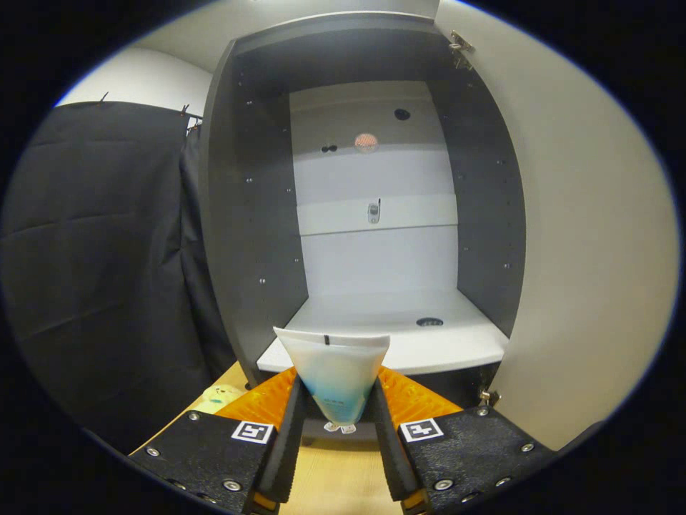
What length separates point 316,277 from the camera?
1.736ft

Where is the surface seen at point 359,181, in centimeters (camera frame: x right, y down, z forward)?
(3.6, -18.9, 48.2)

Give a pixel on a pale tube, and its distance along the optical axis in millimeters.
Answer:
(334, 375), 103 millimeters

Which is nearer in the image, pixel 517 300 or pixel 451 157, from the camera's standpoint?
pixel 517 300

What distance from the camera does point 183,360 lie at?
684mm

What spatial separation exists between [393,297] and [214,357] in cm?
84.3

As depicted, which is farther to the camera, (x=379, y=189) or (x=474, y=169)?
(x=379, y=189)

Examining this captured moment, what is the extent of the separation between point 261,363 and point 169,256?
0.770 m

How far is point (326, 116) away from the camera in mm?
466

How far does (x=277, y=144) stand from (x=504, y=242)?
0.445m

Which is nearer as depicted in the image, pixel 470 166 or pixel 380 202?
pixel 470 166

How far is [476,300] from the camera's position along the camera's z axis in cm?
37.6

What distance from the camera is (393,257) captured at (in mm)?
497

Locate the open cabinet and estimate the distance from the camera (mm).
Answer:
(249, 214), 304 mm

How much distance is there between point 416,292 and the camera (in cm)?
48.6

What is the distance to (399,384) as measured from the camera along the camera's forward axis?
10.4cm

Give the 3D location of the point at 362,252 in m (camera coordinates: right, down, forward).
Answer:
(0.042, -0.013, 0.505)

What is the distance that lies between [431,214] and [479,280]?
19.1 cm

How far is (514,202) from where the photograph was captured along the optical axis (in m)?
0.232
